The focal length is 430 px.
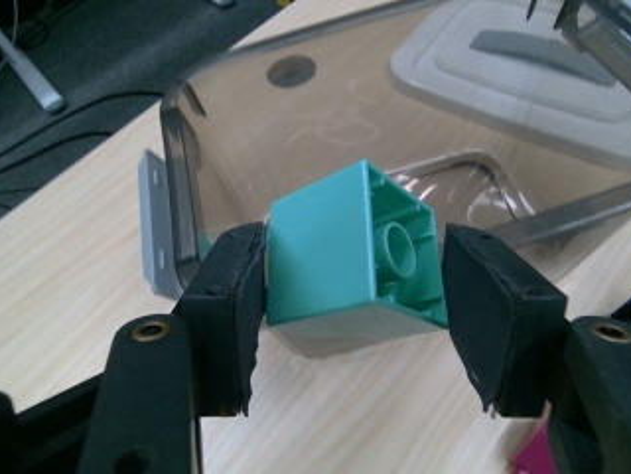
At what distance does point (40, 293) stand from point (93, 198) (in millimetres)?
91

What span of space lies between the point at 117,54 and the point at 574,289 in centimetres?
174.1

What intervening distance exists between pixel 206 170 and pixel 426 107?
0.175m

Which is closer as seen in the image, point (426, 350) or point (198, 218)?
point (198, 218)

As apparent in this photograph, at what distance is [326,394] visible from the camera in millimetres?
263

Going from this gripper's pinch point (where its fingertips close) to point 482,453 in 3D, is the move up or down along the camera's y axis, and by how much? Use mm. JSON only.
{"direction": "down", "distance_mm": 112}

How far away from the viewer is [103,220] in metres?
0.361

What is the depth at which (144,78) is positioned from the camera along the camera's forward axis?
1486mm

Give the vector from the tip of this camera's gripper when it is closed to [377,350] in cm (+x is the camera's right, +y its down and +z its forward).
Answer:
(2.9, 6.5, 15.9)

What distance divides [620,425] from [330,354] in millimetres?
229

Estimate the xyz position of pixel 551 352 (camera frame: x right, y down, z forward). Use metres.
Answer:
(0.040, 0.020, 0.072)

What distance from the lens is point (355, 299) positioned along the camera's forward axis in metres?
0.081

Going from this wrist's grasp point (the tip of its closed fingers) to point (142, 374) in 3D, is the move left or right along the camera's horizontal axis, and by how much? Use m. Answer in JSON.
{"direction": "left", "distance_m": 0.034}

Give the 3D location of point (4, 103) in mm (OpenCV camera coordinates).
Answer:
(-1101, -472, 1516)

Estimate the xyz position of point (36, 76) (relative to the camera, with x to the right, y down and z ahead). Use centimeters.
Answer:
(-98.6, -56.8, 151.0)

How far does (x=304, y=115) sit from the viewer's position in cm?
29.0

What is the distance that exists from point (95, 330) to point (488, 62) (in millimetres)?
334

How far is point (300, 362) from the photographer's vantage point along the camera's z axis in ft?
0.901

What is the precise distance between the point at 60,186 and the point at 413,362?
341mm

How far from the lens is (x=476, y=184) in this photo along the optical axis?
12.82 inches

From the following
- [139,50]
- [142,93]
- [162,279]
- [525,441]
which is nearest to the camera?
[162,279]

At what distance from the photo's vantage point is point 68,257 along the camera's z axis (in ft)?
1.135

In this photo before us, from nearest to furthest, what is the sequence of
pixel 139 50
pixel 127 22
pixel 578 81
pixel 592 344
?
pixel 592 344, pixel 578 81, pixel 139 50, pixel 127 22

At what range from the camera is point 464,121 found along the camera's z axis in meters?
0.338

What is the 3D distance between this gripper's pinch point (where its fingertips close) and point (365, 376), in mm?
172

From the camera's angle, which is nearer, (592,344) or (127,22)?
(592,344)

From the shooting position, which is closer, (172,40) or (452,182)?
(452,182)
